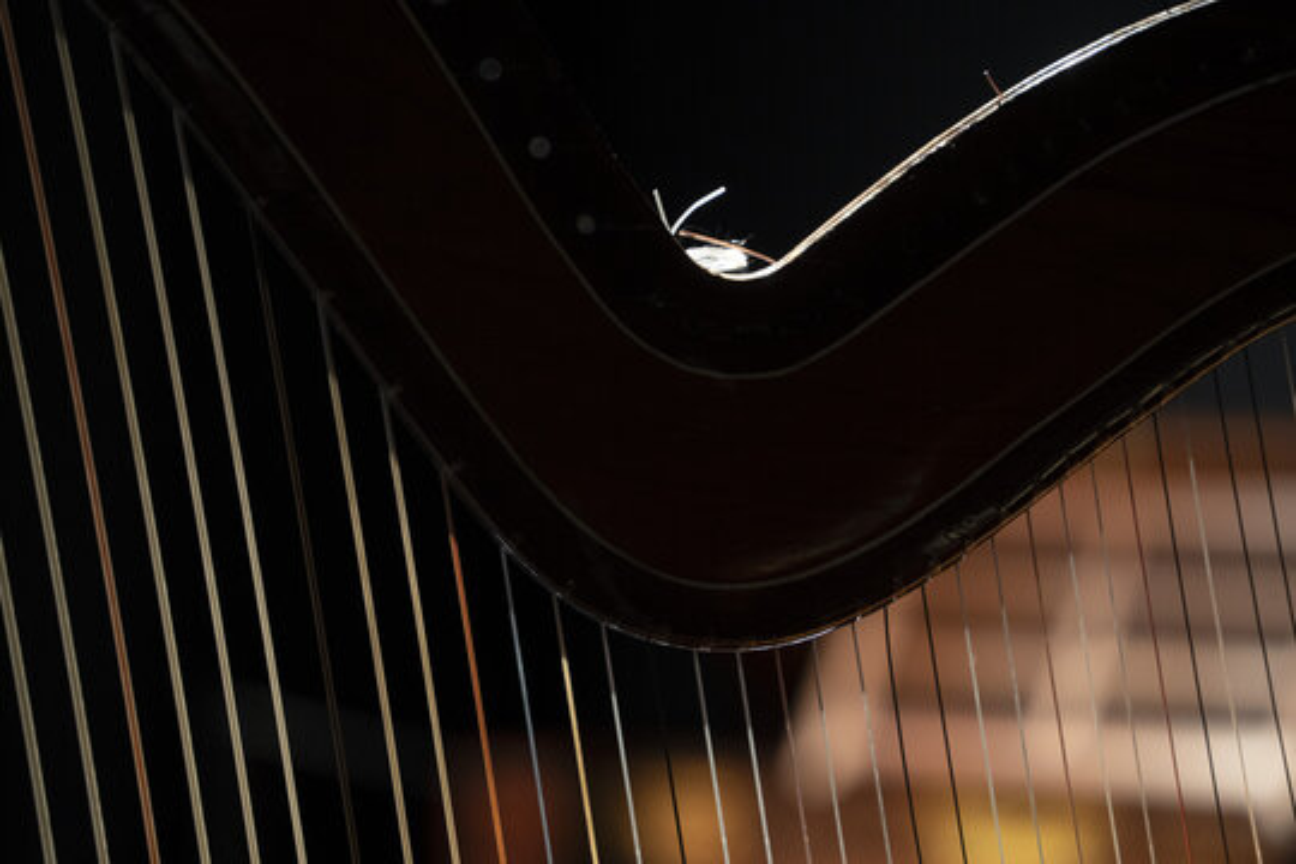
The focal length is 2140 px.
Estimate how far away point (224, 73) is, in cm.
79.9
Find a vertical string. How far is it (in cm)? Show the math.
Pixel: (130, 433)
Edges: (51, 1), (210, 858)
Span in the image = √((210 − 51)² + (858 − 1)²) = 872 px
Real span ≈ 31.0 cm
Depth = focal length × real span / span in the image = 2140 × 31.0 / 872 = 76.1 cm
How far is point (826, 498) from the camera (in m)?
0.963
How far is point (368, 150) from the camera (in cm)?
83.4
